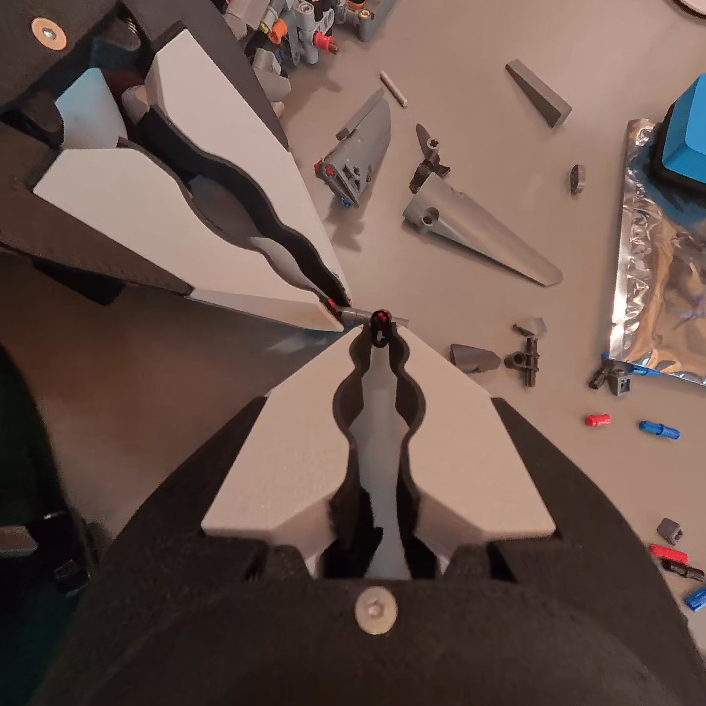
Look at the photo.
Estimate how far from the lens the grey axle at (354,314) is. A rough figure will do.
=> about 159 mm
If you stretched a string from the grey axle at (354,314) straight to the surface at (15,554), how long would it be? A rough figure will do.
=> about 143 mm
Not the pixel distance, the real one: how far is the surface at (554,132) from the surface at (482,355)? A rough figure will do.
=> about 144 mm
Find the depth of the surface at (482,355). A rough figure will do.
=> about 164 mm
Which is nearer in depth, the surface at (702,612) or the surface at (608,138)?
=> the surface at (702,612)
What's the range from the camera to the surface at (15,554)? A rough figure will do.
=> about 125 mm
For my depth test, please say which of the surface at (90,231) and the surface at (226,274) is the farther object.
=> the surface at (226,274)
